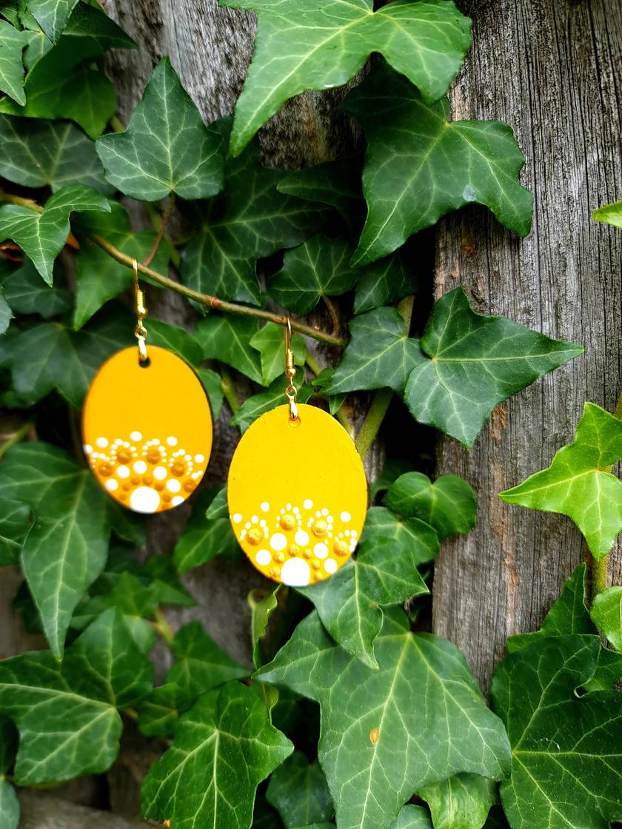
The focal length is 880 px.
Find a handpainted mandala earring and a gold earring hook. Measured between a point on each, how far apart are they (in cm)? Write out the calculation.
Handpainted mandala earring: at (297, 491), depth ≈ 19.6 cm
Gold earring hook: at (139, 315), depth ≈ 21.2 cm
Difference across the image ≈ 5.6 cm
Depth difference = 21.2 - 19.6 = 1.6 cm
Distance = √(difference across the image² + depth difference²) = √(5.6² + 1.6²) = 5.8 cm
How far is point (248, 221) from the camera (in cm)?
22.5
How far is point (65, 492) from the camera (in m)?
0.24
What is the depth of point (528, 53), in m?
0.20
